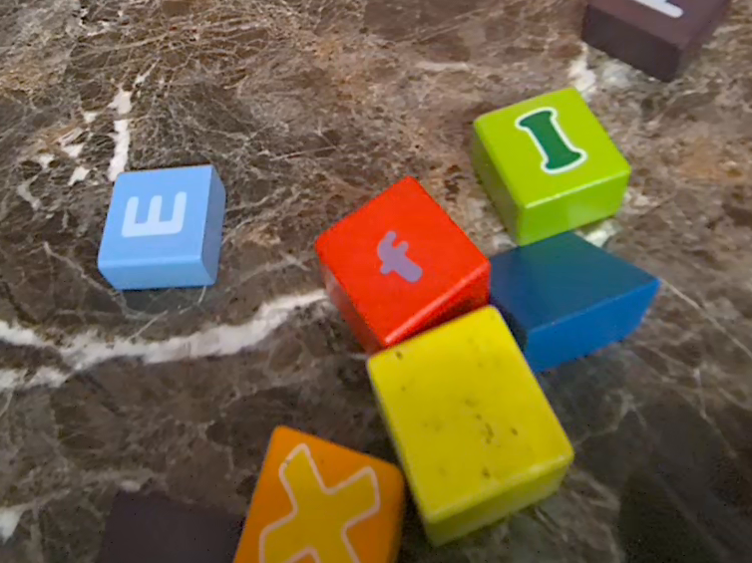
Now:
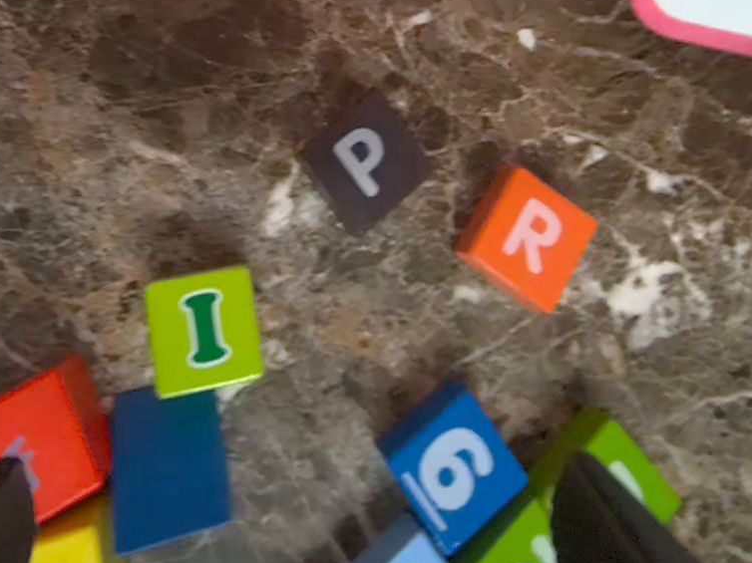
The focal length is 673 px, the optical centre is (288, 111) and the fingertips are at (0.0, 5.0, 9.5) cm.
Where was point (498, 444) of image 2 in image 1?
out of view
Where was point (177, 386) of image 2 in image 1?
[536, 213]
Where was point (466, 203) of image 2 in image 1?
out of view
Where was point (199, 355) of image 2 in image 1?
[552, 162]
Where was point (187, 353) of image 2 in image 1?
[538, 162]
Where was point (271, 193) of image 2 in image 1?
[569, 70]
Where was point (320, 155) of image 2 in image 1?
[610, 1]
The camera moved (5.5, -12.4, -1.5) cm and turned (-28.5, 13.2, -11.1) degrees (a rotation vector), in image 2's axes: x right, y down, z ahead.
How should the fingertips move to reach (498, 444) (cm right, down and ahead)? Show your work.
In image 1: out of view, so can't triangulate
Estimated depth ≈ 18.6 cm
Right of the camera ≈ 5.8 cm
Down from the camera ≈ 8.6 cm
Offset = (right, down, depth) − fingertips = (5.8, 8.6, 18.6) − (0.0, 5.0, 9.5) = (5.8, 3.6, 9.1) cm
If I closed now, would that point be between the fingertips? no
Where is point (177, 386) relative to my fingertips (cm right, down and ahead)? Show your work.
In image 1: (536, 213)
Lens distortion: small
With the camera's turn undone = (536, 213) rotated by (28.5, -13.2, 11.1) degrees = (384, -96)
Shift in y = -96 − 386 = -482 px
Pixels from centre = -96 − 111 = -207 px
Depth = (focal length × move down − pixels from centre × move ahead) / shift = (673 × (-12.4) − (-207) × (-1.5)) / (-482) = (-8345.2 − 310.5) / (-482) = -8655.7 / (-482) = 18.0 cm
Right of the camera ≈ -3.0 cm
Down from the camera ≈ 6.9 cm
Offset = (right, down, depth) − fingertips = (-3.0, 6.9, 18.0) − (0.0, 5.0, 9.5) = (-3.0, 1.9, 8.5) cm
If I closed now, would that point be between the fingertips? no
